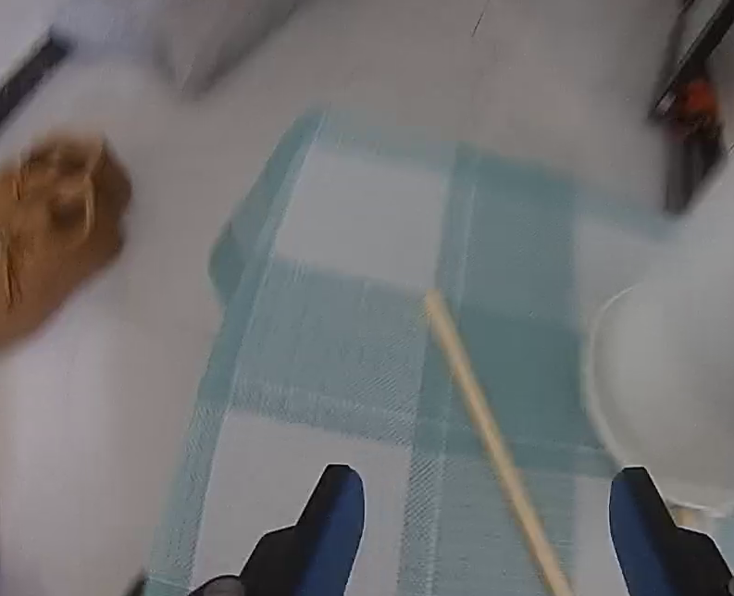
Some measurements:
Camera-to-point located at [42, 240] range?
The range from the camera to the point located at [42, 240] is 608 mm.
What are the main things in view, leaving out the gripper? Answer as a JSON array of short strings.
["teal and white checked cloth", "thin wooden stick", "white round container", "brown object"]
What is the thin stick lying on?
On the checked cloth
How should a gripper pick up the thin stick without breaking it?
Close the fingers gently across its middle and lift it without bending it.
